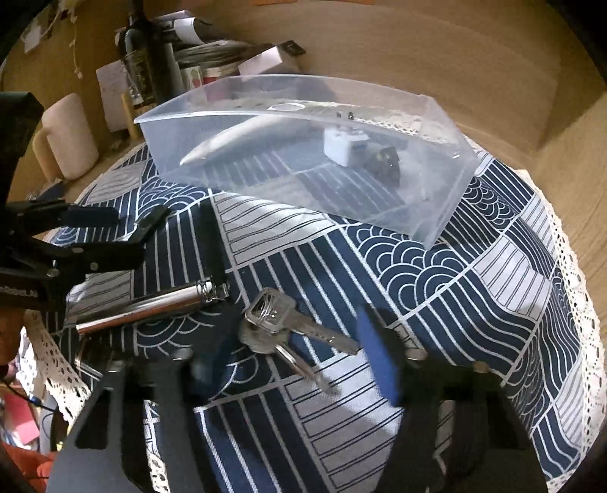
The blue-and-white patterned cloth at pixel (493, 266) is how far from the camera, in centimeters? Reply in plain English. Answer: Looking through the camera, the blue-and-white patterned cloth at pixel (493, 266) is about 13.6 cm away.
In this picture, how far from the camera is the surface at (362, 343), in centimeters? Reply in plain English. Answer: The range from the camera to the surface at (362, 343) is 10.2 cm.
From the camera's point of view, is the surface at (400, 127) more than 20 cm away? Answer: Yes.
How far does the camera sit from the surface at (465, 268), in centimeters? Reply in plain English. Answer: From where the picture was taken, the surface at (465, 268) is about 13.6 cm away.
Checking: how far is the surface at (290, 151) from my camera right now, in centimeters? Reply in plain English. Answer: The surface at (290, 151) sits 13.5 cm from the camera.
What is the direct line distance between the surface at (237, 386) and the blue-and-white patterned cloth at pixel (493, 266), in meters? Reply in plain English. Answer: Measured in 3D, the distance from the surface at (237, 386) to the blue-and-white patterned cloth at pixel (493, 266) is 0.195 m.
